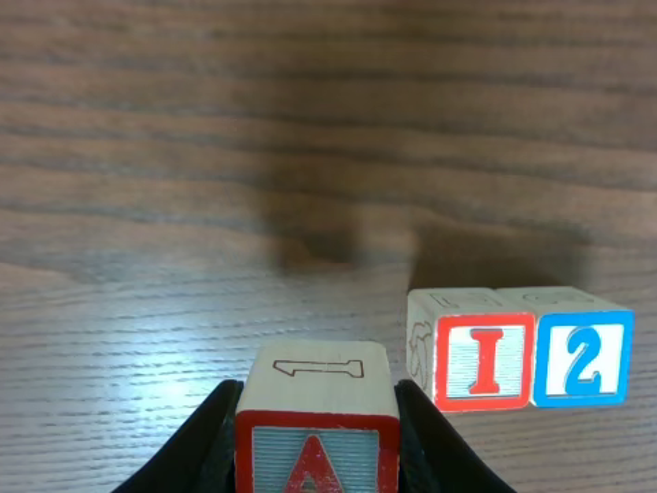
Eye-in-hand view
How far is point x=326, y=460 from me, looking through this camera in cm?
Approx. 8.0 centimetres.
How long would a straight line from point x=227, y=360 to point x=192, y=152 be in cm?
Approx. 7.2 centimetres.
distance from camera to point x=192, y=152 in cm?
Approx. 14.2 centimetres.
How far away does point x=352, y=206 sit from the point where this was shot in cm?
Approx. 15.0 centimetres.
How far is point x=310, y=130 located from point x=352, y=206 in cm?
Approx. 2.8 centimetres.
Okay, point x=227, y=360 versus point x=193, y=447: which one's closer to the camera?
Point x=193, y=447.
